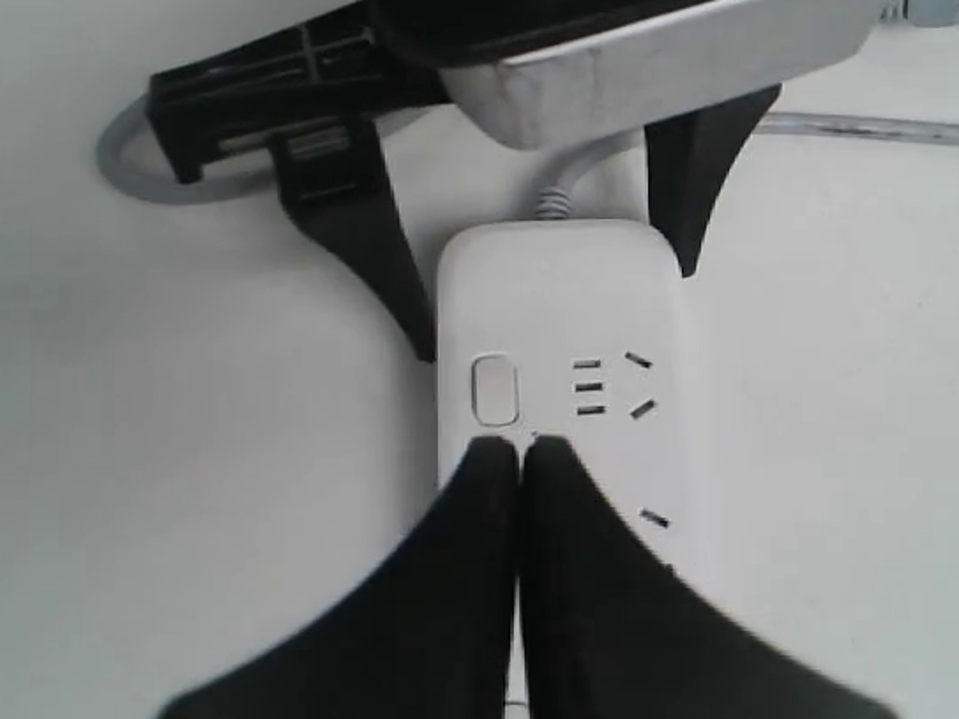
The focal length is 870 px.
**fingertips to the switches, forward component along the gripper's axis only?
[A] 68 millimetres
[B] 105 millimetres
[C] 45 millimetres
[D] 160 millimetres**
[B]

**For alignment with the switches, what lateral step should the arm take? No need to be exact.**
4 millimetres to the left

